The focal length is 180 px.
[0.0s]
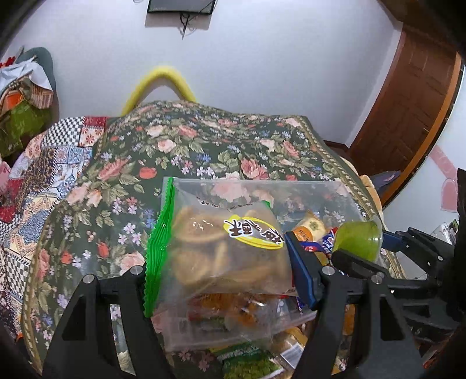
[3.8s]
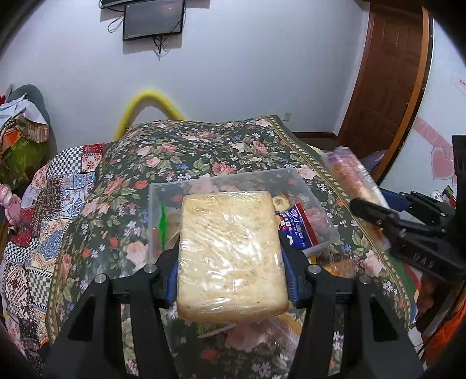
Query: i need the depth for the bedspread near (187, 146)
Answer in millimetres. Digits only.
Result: 472
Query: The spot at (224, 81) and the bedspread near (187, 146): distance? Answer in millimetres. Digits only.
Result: 1017
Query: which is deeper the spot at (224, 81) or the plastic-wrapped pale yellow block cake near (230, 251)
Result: spot at (224, 81)
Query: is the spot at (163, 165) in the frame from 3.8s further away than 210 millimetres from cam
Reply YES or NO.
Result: YES
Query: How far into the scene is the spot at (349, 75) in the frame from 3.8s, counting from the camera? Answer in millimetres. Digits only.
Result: 1445
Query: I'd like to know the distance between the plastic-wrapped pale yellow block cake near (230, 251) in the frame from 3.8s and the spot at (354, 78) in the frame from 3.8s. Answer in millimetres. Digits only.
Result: 2318
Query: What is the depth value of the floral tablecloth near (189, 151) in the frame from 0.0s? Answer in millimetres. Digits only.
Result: 298
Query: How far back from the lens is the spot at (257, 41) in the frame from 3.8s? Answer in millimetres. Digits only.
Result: 1017
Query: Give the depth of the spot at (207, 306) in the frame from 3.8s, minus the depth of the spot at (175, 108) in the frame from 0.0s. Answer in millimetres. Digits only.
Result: -402
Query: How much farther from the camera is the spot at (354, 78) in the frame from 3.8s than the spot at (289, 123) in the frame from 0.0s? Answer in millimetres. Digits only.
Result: 900
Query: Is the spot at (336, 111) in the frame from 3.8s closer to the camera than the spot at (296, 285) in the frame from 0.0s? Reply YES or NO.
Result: NO
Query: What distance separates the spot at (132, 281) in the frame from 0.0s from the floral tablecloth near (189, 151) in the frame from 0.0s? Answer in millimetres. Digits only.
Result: 259
